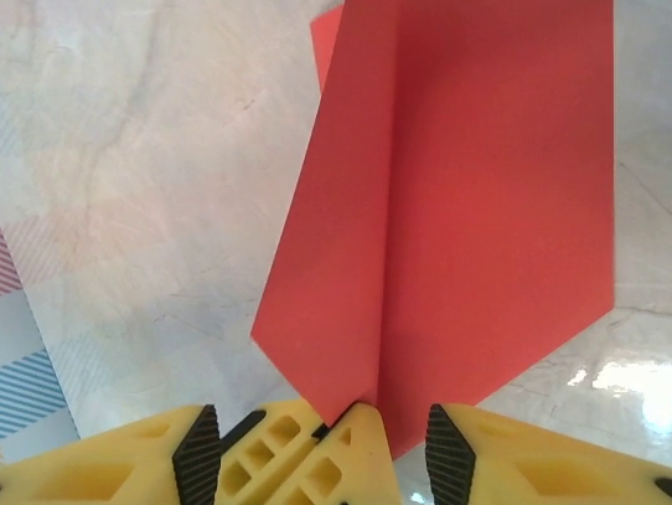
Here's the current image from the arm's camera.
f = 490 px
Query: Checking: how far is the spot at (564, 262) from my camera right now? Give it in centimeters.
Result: 14.1
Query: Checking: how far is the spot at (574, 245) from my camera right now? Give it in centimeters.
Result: 13.8
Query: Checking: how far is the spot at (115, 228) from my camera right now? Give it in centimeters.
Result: 34.1
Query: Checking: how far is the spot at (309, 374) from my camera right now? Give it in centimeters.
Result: 16.9
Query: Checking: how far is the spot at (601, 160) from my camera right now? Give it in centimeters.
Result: 12.7
